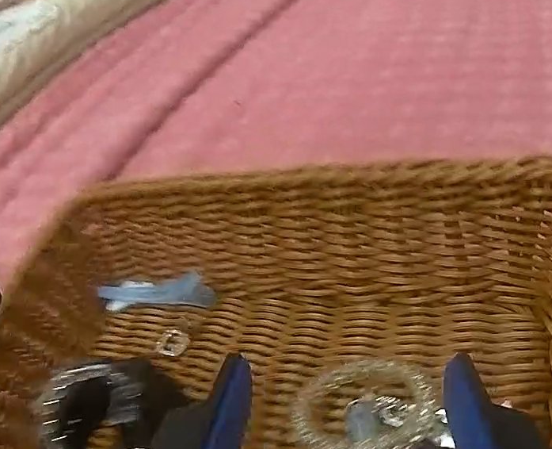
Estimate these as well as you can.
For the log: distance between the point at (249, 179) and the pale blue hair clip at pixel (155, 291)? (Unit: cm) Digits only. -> 8
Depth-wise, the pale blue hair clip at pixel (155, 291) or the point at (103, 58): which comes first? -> pale blue hair clip at pixel (155, 291)
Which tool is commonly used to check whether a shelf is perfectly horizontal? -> A spirit level
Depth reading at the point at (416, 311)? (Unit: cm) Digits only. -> 20
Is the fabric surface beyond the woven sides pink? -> Yes, the fabric surface beyond the woven sides is pink.
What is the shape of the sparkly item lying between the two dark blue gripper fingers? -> The sparkly item is shaped like a rounded ring.
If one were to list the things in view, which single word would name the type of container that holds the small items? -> Basket
